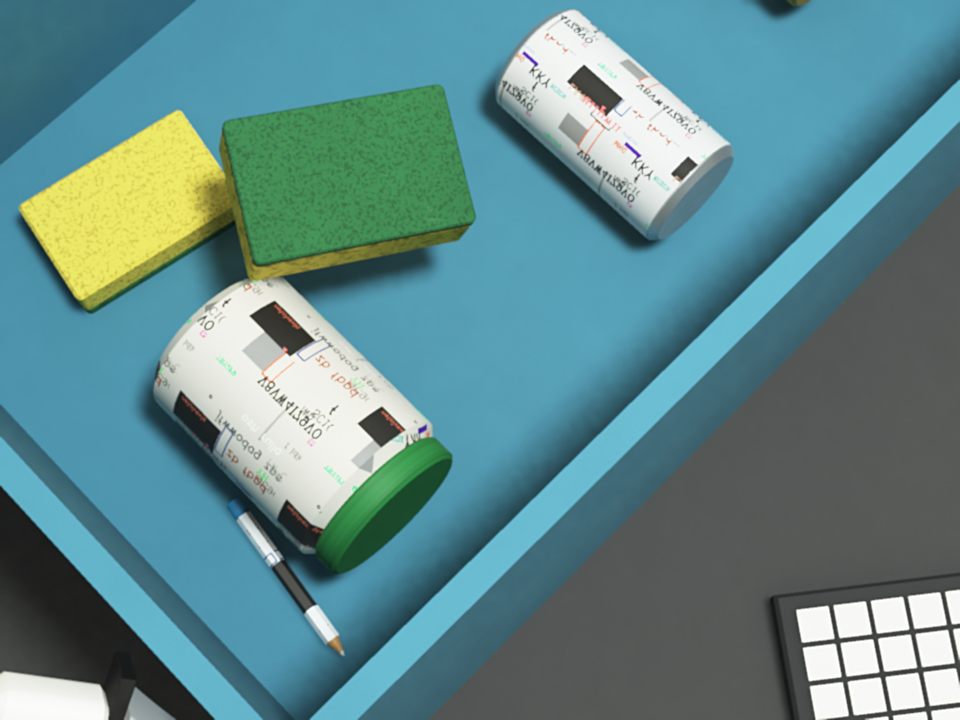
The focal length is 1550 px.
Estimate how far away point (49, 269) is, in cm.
85.4
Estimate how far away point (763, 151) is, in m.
0.871
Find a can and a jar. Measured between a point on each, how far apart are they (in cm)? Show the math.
Can: pixel (613, 123), depth ≈ 80.7 cm
Jar: pixel (300, 421), depth ≈ 73.4 cm
Difference in the image plane ≈ 21.6 cm
Depth difference = 80.7 − 73.4 = 7.3 cm
Distance = √(difference in the image plane² + depth difference²) = √(21.6² + 7.3²) = 22.8 cm
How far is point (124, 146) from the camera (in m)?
0.848
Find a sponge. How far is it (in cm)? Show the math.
Location: (345, 181)
Opposite edges: (231, 202), (460, 157)
Span in pixels = √((460 − 231)² + (202 − 157)²) = 233 px
Actual span ≈ 11.4 cm
Distance = focal length × actual span ÷ span in pixels = 1550 × 11.4 ÷ 233 = 75.8 cm
